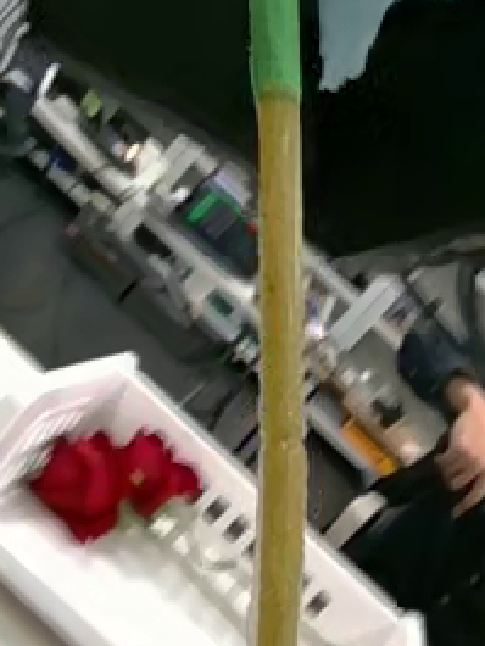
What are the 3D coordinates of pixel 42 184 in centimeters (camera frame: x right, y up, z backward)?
(-119.4, 82.7, -582.8)

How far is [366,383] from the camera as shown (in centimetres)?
318.3

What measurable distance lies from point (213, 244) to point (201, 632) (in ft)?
8.615

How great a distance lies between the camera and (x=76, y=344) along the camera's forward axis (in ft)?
12.878

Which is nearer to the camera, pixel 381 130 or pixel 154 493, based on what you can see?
pixel 381 130

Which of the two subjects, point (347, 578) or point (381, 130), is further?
point (347, 578)

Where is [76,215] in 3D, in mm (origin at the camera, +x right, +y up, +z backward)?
(-967, 623, -5685)

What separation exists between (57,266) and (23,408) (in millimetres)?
4123

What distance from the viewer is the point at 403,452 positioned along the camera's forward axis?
2.964m

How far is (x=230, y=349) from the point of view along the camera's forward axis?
4.995 meters

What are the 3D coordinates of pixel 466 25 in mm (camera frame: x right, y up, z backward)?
(36, 48, -157)

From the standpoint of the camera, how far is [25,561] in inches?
24.44

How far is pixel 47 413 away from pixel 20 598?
0.134 metres

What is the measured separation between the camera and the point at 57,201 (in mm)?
5848

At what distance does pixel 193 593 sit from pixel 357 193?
714mm

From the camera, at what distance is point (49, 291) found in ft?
14.114

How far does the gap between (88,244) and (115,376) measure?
4.579m

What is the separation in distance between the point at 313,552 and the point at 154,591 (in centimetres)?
15.2

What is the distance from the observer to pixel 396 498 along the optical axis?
1.967 meters

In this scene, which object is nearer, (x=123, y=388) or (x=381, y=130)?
(x=381, y=130)

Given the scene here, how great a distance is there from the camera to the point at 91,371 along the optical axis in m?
0.771
